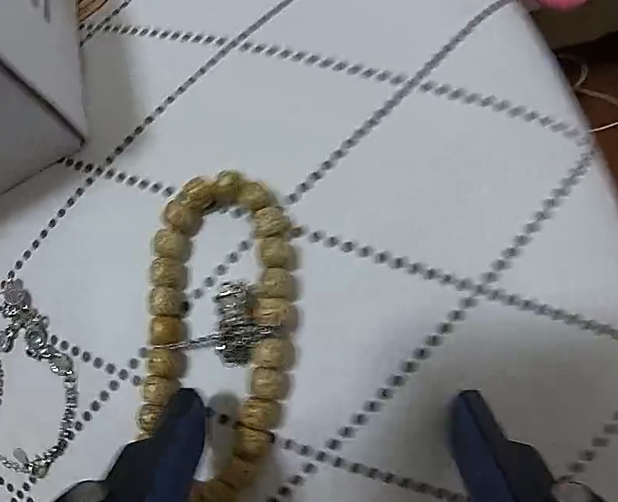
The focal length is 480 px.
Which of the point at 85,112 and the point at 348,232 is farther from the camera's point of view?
the point at 85,112

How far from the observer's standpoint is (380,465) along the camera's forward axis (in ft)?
0.393

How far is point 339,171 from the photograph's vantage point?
140mm

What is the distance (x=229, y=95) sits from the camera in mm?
151

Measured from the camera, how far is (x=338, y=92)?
147 mm

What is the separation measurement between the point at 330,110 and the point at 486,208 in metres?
0.056

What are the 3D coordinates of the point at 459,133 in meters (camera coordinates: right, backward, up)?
(0.045, -0.139, 0.036)

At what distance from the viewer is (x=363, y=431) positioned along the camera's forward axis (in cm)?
12.3

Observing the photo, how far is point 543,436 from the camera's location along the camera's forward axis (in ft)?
0.380

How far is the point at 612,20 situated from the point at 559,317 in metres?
0.618

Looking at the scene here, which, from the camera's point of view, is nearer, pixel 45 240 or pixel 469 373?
pixel 469 373

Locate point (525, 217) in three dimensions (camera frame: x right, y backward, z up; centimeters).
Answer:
(6.3, -13.1, 1.0)

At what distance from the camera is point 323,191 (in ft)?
0.458

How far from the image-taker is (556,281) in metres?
0.125

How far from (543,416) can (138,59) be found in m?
0.178

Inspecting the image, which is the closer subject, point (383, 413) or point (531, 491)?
point (531, 491)

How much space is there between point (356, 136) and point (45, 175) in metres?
0.110

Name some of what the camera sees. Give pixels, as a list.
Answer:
- thin silver chain [34,377]
- wooden bead bracelet [218,323]
